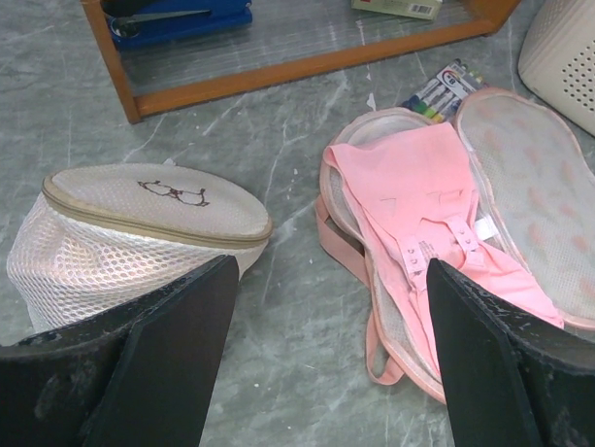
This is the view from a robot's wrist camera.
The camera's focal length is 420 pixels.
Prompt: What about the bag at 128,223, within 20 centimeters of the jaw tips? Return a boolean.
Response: true

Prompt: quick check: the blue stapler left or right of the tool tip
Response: left

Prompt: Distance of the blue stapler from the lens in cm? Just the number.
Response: 42.8

